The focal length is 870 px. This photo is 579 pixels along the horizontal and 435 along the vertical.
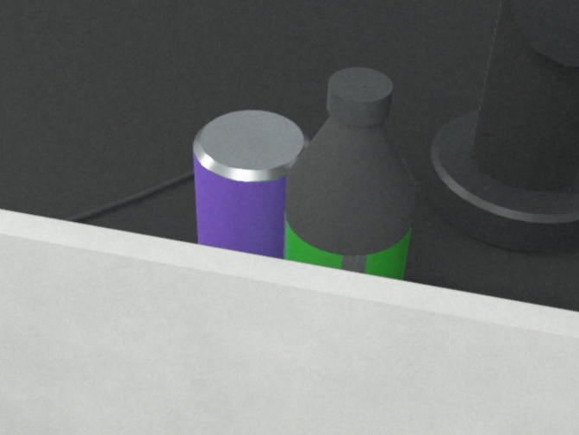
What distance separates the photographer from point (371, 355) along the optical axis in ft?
1.145

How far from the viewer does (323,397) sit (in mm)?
373

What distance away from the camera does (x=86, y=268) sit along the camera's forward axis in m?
0.355

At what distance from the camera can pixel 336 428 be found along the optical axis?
0.385 meters

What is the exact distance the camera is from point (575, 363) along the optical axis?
32.6 cm

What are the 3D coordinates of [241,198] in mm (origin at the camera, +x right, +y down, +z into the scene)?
(-26, -10, 476)

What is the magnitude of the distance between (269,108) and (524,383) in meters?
0.438

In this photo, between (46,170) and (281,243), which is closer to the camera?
(281,243)

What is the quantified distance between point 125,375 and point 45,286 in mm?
58

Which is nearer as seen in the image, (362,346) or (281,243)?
(362,346)

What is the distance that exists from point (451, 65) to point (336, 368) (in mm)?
499

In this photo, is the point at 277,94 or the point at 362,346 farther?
the point at 277,94

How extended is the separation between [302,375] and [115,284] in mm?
86

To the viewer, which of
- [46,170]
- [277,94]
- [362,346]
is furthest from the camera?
[277,94]

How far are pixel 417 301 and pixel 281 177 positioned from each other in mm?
160

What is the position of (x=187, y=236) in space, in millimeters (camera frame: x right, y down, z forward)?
(-71, 13, 608)

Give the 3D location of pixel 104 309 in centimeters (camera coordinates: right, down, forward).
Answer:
(-7.8, 3.9, 36.9)

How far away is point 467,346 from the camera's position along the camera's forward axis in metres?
0.334

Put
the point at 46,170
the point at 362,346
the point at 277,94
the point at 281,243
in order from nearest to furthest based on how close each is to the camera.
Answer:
the point at 362,346, the point at 281,243, the point at 46,170, the point at 277,94

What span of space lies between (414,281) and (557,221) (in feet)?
0.346

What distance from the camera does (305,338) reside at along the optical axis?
35.2cm

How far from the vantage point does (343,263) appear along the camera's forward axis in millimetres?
432

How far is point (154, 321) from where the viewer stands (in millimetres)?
366
